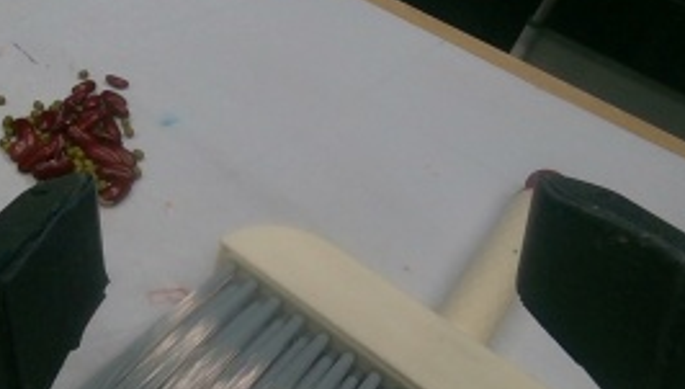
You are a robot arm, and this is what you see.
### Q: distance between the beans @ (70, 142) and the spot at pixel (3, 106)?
Estimated: 4.1 cm.

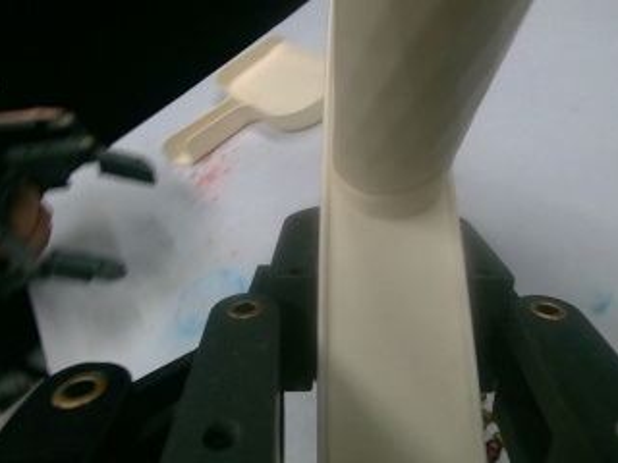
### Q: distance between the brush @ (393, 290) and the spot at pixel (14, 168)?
Estimated: 30.0 cm.

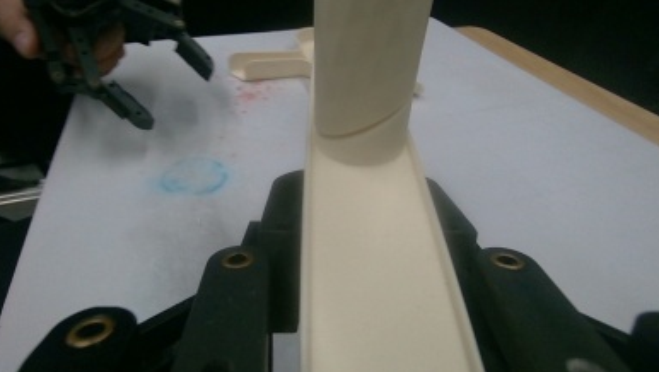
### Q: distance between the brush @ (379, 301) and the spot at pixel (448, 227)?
Estimated: 2.6 cm.

